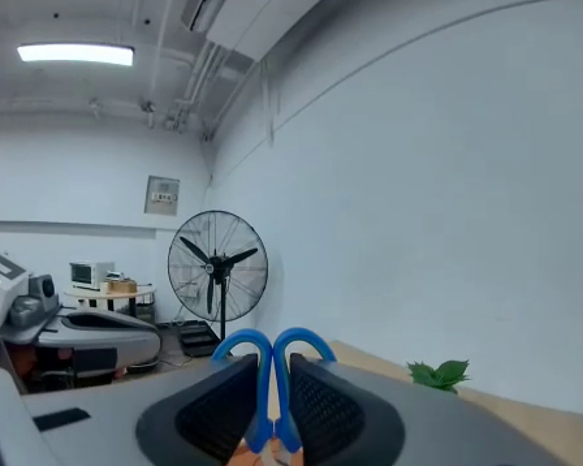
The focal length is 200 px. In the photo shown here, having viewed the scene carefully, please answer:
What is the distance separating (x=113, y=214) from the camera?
1.952 metres

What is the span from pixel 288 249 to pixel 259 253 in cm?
17.6

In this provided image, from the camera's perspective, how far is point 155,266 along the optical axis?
2.223m

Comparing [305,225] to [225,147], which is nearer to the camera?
[305,225]

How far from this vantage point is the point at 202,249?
124.0 centimetres

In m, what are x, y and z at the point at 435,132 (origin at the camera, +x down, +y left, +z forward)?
(-0.366, -0.507, 0.591)

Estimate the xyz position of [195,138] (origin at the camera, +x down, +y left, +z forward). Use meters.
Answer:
(-1.460, 1.408, 2.671)

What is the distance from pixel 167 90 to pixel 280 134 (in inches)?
70.66

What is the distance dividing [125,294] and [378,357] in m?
1.776

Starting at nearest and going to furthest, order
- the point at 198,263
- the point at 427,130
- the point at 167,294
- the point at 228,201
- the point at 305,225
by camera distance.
the point at 427,130 → the point at 305,225 → the point at 198,263 → the point at 228,201 → the point at 167,294

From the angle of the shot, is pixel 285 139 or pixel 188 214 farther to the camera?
pixel 188 214

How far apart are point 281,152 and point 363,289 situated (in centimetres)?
103.6

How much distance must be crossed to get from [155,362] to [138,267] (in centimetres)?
130.5

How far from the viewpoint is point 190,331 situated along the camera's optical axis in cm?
215.4

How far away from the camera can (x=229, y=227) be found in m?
1.210

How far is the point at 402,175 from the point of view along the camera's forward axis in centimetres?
68.4

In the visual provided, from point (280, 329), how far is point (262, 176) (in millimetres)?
1125

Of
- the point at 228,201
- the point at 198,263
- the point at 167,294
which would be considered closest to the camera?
the point at 198,263

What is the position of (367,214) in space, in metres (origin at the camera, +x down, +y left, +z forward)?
(-0.081, -0.312, 0.790)

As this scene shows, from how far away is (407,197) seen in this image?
66.2 cm

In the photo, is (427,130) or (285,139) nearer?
(427,130)

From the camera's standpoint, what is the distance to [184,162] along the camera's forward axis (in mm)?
2551

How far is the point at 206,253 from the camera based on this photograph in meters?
1.241
